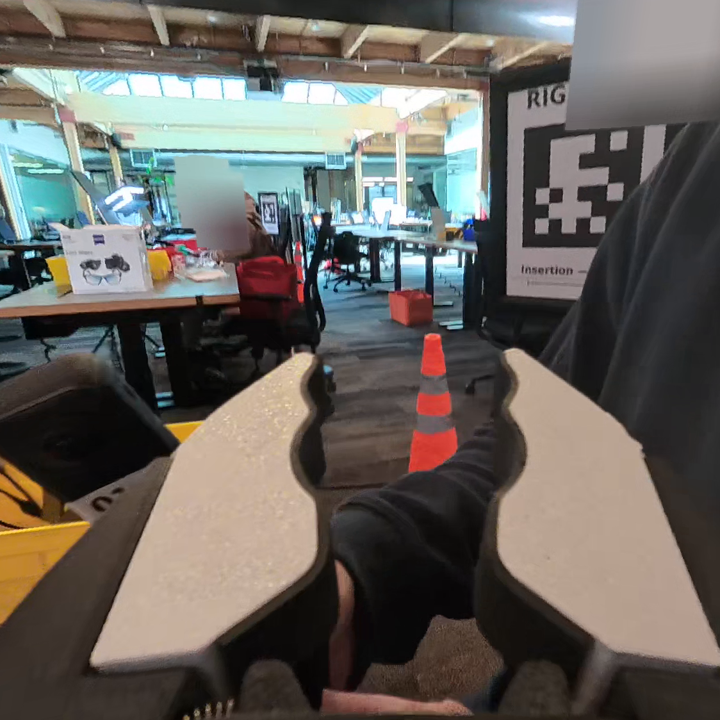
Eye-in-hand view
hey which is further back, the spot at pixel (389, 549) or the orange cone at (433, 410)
orange cone at (433, 410)
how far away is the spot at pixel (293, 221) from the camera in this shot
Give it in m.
3.320
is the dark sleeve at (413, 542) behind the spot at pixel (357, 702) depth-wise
yes
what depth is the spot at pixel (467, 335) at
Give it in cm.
440.4
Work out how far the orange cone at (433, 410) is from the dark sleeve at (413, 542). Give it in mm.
1222
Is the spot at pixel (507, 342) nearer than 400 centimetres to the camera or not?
yes
